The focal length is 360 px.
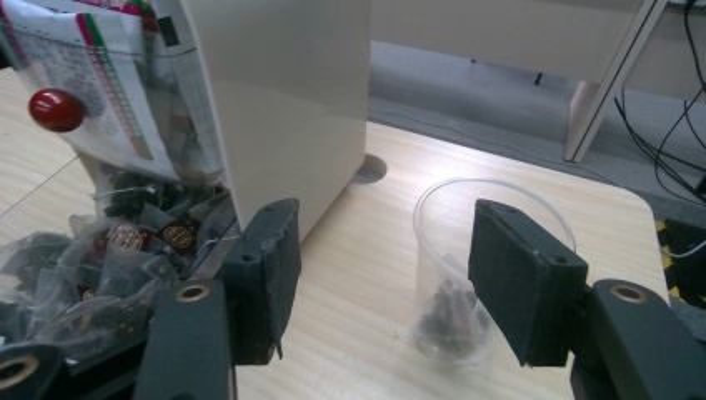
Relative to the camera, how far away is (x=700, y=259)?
1.086 meters

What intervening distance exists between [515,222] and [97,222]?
0.697 feet

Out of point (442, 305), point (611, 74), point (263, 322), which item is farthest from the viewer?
point (611, 74)

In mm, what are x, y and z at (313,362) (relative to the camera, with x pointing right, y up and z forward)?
(-22, -94, 209)

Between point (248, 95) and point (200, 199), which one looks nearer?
point (248, 95)

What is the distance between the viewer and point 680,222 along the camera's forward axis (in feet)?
3.935

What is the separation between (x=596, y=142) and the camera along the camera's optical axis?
1.566m

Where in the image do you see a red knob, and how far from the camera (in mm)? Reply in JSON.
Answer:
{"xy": [55, 109], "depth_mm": 141}

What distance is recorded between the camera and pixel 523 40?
4.294 ft

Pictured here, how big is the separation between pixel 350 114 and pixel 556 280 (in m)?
0.206

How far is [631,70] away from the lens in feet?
4.021

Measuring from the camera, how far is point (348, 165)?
28.7 cm

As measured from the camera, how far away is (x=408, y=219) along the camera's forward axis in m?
0.297

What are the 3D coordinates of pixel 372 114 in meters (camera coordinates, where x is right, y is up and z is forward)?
(0.095, 0.414, 1.754)

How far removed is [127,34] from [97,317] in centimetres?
12.2

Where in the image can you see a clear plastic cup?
(462, 275)

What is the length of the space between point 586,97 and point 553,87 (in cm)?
55.7

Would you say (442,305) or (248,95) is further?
(442,305)

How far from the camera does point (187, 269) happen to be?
0.638ft
